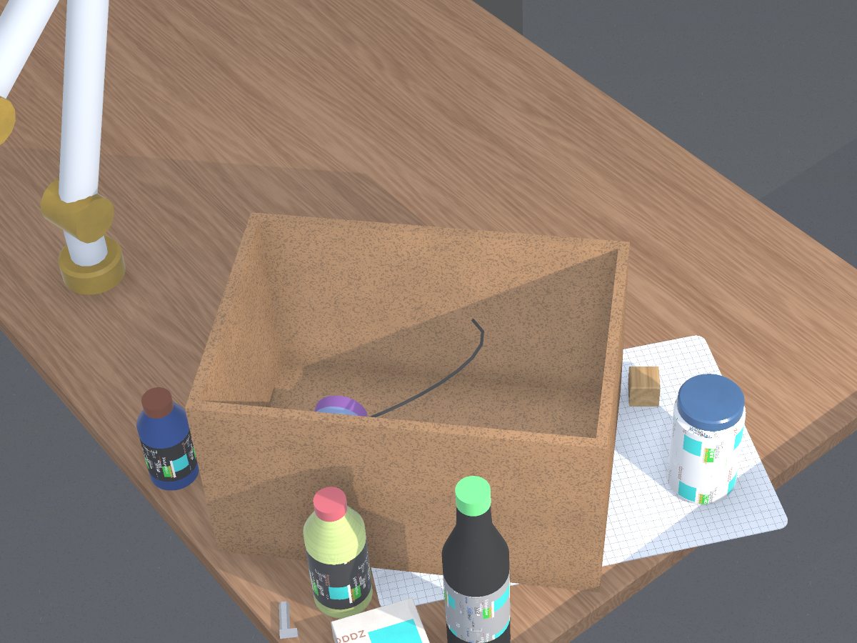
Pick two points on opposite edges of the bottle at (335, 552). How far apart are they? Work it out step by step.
True size ~ 5.5 cm
Endpoints: (307, 556), (367, 548)
Size in pixels = sqrt((367 - 307)**2 + (556 - 548)**2) = 61 px
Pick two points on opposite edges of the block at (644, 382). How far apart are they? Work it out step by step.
True size ~ 4.1 cm
Endpoints: (644, 366), (644, 406)
Size in pixels = 406 - 366 = 40 px
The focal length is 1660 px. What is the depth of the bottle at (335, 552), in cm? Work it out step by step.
Distance = focal length * true size / size in pixels = 1660 * 5.5 / 61 = 149.7 cm
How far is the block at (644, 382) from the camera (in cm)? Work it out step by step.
Distance = focal length * true size / size in pixels = 1660 * 4.1 / 40 = 170.1 cm
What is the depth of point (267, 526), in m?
1.607
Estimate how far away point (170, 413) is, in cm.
164.8
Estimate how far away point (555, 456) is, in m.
1.458
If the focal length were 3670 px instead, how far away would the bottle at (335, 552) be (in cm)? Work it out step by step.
Distance = focal length * true size / size in pixels = 3670 * 5.5 / 61 = 330.9 cm
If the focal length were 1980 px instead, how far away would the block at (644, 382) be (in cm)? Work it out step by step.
Distance = focal length * true size / size in pixels = 1980 * 4.1 / 40 = 202.9 cm
